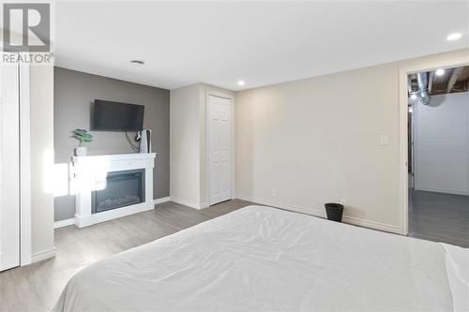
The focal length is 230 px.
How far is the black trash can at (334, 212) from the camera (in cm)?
354.3
